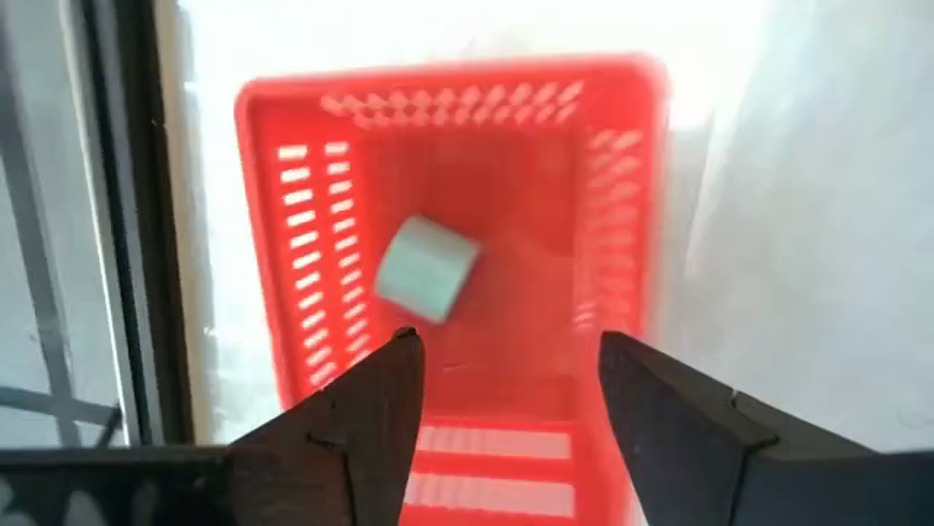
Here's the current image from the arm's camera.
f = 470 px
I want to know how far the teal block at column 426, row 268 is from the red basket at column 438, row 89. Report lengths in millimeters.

The teal block at column 426, row 268 and the red basket at column 438, row 89 sit about 70 mm from each other.

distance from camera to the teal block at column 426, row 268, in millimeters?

Looking through the camera, the teal block at column 426, row 268 is about 175 mm away.

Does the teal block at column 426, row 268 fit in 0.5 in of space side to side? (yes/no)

no

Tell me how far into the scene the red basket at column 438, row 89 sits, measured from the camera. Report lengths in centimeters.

In camera coordinates, the red basket at column 438, row 89 has a depth of 12.5 cm.

